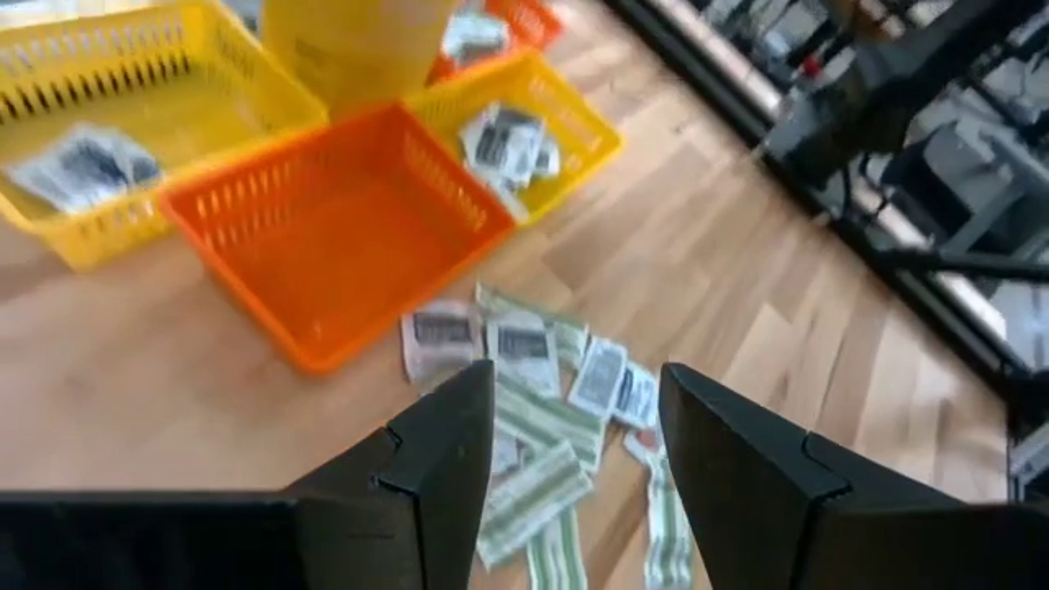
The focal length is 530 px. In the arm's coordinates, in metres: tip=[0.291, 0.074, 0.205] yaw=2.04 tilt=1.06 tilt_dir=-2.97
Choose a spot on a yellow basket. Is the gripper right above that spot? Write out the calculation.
Yellow basket: pixel (158, 72)
Where the gripper would land: (351, 560)
Gap right in the image ≈ -0.172 m
Gap up in the image ≈ 0.245 m
Image right, in the arm's axes = (cos(yaw), sin(yaw)) = (cos(2.04), sin(2.04)) = (-0.452, 0.892)
Image up, in the arm's axes = (-sin(yaw), cos(yaw)) = (-0.892, -0.452)
Move = gap right * image right + gap up * image up = -0.172 * (-0.452, 0.892) + 0.245 * (-0.892, -0.452) = (-0.141, -0.264) m
New position = tip + move = (0.291, 0.074) + (-0.141, -0.264) = (0.150, -0.190) m
Length of the move = sqrt((-0.141)^2 + (-0.264)^2) = 0.299 m
Lined up (within 0.02 m)? 0.299 >= 0.02, so no
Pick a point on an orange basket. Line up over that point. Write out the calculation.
Orange basket: pixel (336, 226)
Where the gripper would land: (351, 560)
Gap right in the image ≈ -0.049 m
Gap up in the image ≈ 0.184 m
Image right, in the arm's axes = (cos(yaw), sin(yaw)) = (cos(2.04), sin(2.04)) = (-0.452, 0.892)
Image up, in the arm's axes = (-sin(yaw), cos(yaw)) = (-0.892, -0.452)
Move = gap right * image right + gap up * image up = -0.049 * (-0.452, 0.892) + 0.184 * (-0.892, -0.452) = (-0.142, -0.127) m
New position = tip + move = (0.291, 0.074) + (-0.142, -0.127) = (0.149, -0.053) m
Length of the move = sqrt((-0.142)^2 + (-0.127)^2) = 0.191 m
Lined up already (within 0.02 m)? 0.191 >= 0.02, so no
